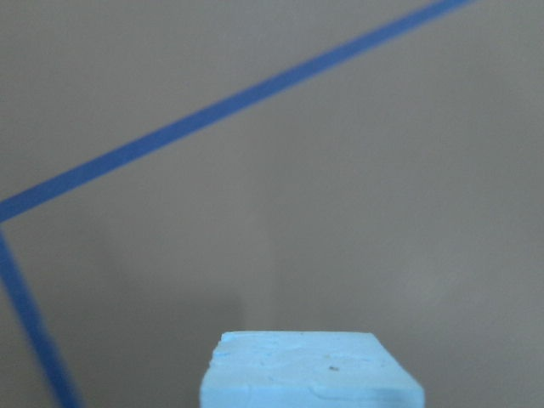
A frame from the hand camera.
The spot at pixel <298, 53> is at a depth of 24.1 cm.
The 3D distance between the spot at pixel <507, 42> and the spot at pixel <448, 359> comes to 21.5 cm.
The z-distance from the camera to the spot at pixel <93, 288> is 20.8 cm.
Comparing the spot at pixel <38, 227> with the spot at pixel <507, 42>, the nearer to the camera is the spot at pixel <38, 227>.
